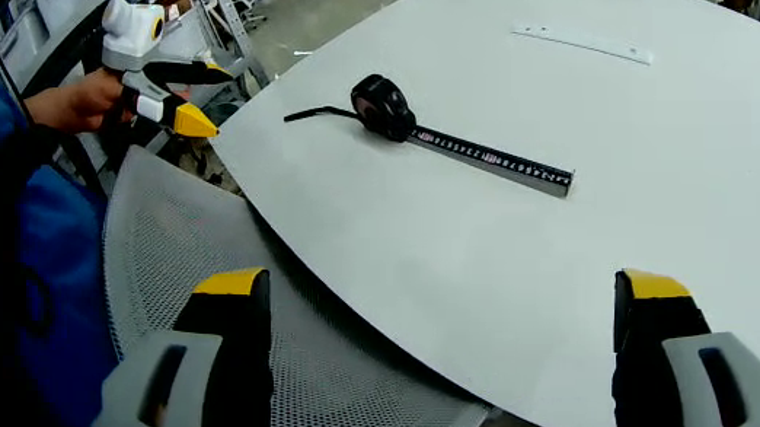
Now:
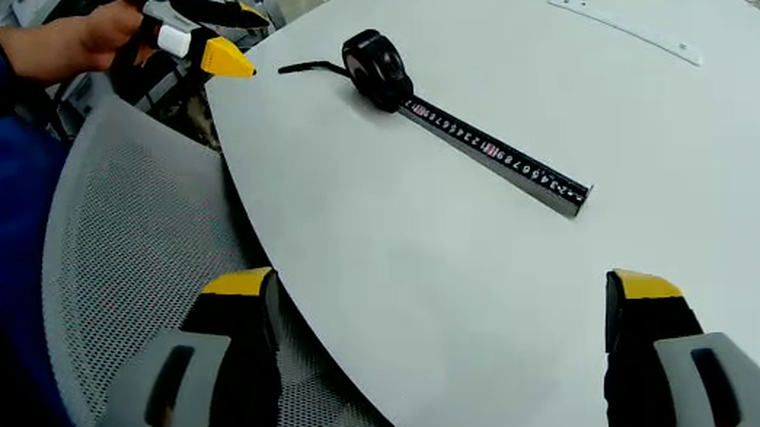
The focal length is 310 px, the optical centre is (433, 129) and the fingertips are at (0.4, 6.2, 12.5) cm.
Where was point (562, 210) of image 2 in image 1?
[554, 192]
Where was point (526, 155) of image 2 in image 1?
[518, 157]
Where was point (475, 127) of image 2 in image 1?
[474, 143]
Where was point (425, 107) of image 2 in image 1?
[430, 133]
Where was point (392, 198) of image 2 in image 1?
[417, 208]
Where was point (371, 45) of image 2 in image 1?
[379, 88]
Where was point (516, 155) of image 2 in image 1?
[510, 158]
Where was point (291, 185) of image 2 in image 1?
[326, 213]
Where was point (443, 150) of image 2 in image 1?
[450, 165]
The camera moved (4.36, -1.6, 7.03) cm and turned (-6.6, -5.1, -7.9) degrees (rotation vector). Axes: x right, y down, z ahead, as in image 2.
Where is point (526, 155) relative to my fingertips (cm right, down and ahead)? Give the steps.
Same point in image 1: (518, 157)
Lens distortion: small
With the camera's turn undone = (518, 157) rotated by (6.6, 5.1, 7.9) degrees = (545, 135)
Disparity in y = 135 - 155 = -20 px
Pixels from centre = 135 - 129 = 6 px
Depth = (focal length * move down - pixels from centre * move ahead) / disparity = (310 * (-1.6) - 6 * 7.03) / (-20) = (-496 - 42.18) / (-20) = -538.18 / (-20) = 26.9 cm
Right of the camera ~ 8.3 cm
Down from the camera ~ 2.3 cm
From the fingertips = (right, down, depth) - fingertips = (8.3, 2.3, 26.9) - (0.4, 6.2, 12.5) = (7.9, -3.9, 14.4) cm
Between the fingers? no
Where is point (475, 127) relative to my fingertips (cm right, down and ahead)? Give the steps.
Same point in image 1: (474, 143)
Lens distortion: small
With the camera's turn undone = (474, 143) rotated by (6.6, 5.1, 7.9) degrees = (503, 115)
Disparity in x = 503 - 475 = 28 px
Pixels from centre = 503 - 433 = 70 px
Depth = (focal length * move right - pixels from centre * move ahead) / disparity = (310 * 4.36 - 70 * 7.03) / 28 = (1351.6 - 492.1) / 28 = 859.5 / 28 = 30.7 cm
Right of the camera = (x - centre x) * depth / focal length = (475 - 433) * 30.7 / 310 = 4.2 cm
Down from the camera = (y - centre y) * depth / focal length = (127 - 129) * 30.7 / 310 = -0.2 cm
From the fingertips = (right, down, depth) - fingertips = (4.2, -0.2, 30.7) - (0.4, 6.2, 12.5) = (3.8, -6.4, 18.2) cm
Between the fingers? no
